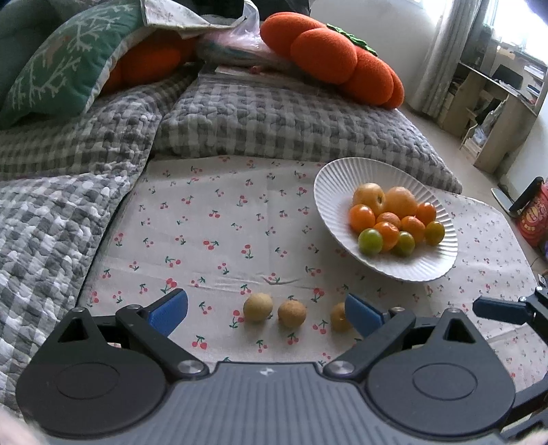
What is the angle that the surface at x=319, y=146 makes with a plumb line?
around 34°
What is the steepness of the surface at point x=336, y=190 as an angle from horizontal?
around 26°
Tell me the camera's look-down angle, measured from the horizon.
around 49°
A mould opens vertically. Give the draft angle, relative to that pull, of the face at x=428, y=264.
around 59°
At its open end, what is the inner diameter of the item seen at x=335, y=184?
around 20.1 cm
